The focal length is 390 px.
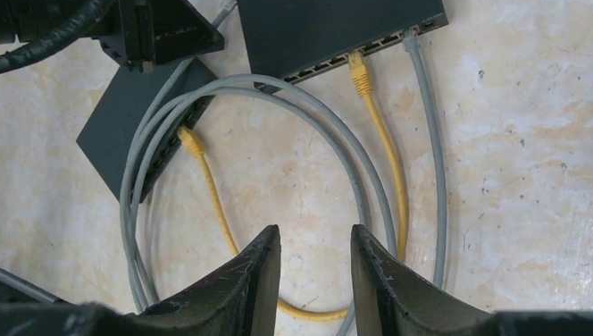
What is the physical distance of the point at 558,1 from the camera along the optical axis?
246 millimetres

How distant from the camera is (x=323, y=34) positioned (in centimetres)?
30.0

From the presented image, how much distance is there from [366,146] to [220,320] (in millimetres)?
257

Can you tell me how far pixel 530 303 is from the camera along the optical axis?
246 millimetres

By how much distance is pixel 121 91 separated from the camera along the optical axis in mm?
405

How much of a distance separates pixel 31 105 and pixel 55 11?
0.335m

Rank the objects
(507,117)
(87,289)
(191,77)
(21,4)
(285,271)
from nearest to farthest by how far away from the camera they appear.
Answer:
(21,4) → (507,117) → (285,271) → (191,77) → (87,289)

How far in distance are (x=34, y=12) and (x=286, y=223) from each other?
0.224 m

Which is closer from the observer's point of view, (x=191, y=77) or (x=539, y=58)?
(x=539, y=58)

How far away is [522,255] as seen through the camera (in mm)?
250

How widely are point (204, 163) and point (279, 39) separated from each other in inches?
5.14

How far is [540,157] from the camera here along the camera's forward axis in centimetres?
24.7

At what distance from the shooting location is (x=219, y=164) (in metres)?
0.374

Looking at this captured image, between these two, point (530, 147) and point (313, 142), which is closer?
point (530, 147)

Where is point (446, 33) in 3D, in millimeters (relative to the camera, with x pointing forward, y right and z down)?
(280, 111, -100)

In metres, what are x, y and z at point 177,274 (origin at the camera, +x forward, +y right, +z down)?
(0.394, -0.119, 0.107)

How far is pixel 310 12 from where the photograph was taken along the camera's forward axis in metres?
0.306

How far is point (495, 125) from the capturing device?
26.2cm

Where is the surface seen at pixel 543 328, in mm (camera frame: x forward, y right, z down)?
(31, 21, 14)

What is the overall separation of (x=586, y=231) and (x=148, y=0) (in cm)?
33.0

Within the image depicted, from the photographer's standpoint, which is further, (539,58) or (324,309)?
(324,309)

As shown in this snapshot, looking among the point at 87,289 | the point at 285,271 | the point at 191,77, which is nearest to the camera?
the point at 285,271

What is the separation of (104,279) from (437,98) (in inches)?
15.72
